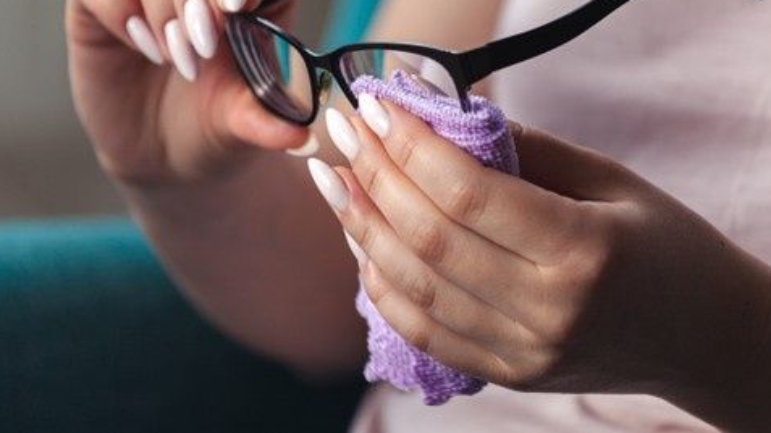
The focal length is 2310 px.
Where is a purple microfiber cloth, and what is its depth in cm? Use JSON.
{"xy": [479, 146], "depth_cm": 66.9}
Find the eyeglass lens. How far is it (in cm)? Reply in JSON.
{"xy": [273, 70], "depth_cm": 83.8}
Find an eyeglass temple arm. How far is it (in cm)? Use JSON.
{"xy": [595, 13], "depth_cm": 69.8}
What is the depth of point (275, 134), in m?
0.851
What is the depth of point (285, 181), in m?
0.951
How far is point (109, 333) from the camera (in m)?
0.990
